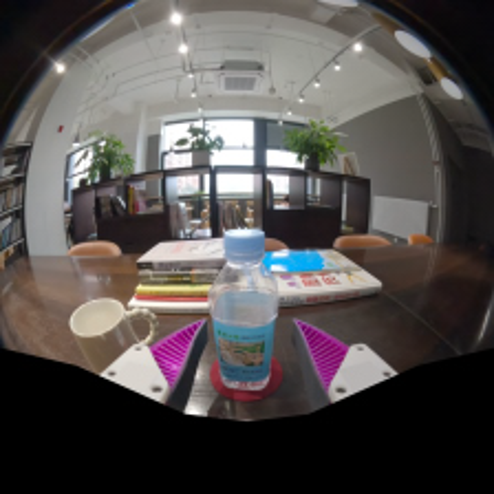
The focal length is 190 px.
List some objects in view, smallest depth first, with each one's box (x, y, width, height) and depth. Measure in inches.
clear plastic water bottle: [210, 229, 68, 161], 5.5 in
red round coaster: [210, 357, 72, 44], 7.7 in
book: [128, 296, 82, 17], 12.6 in
book: [135, 284, 77, 14], 13.5 in
book: [139, 269, 82, 15], 14.1 in
book: [276, 269, 106, 38], 14.1 in
book: [137, 238, 88, 33], 16.4 in
book: [262, 249, 97, 24], 19.9 in
orange chair: [68, 240, 53, 16], 28.1 in
orange chair: [265, 238, 24, 13], 29.7 in
orange chair: [333, 234, 57, 15], 32.8 in
green potted plant: [88, 130, 47, 53], 49.4 in
green potted plant: [284, 119, 62, 51], 57.6 in
green potted plant: [174, 126, 51, 39], 57.7 in
dark wooden bookshelf: [73, 165, 297, 89], 60.6 in
white radiator: [370, 196, 60, 42], 111.2 in

